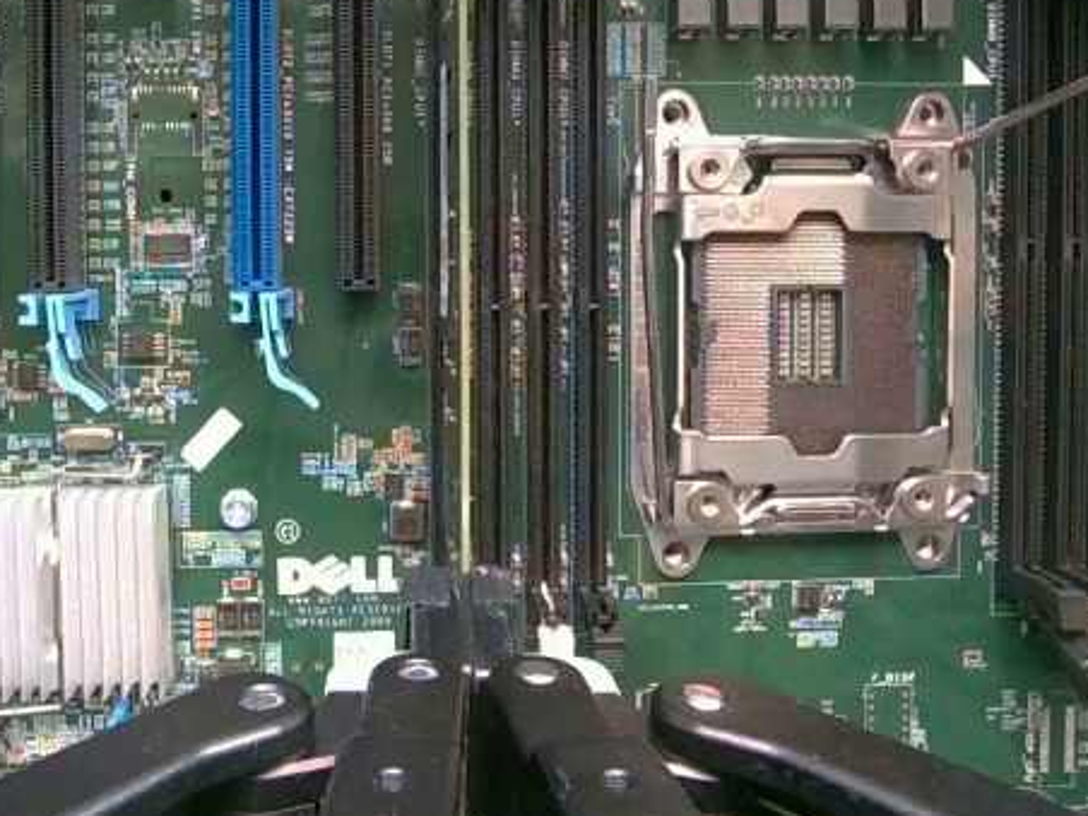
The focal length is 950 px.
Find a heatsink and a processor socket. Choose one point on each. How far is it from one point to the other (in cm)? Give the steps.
Heatsink: pixel (56, 574), depth ≈ 19.0 cm
Processor socket: pixel (814, 282), depth ≈ 20.1 cm
Offset in the image plane ≈ 16.8 cm
Depth offset = 20.1 - 19.0 = 1.1 cm
Distance = √(offset in the image plane² + depth offset²) = √(16.8² + 1.1²) = 16.8 cm
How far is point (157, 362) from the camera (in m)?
0.198
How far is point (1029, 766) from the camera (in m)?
0.209
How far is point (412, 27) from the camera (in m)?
0.198
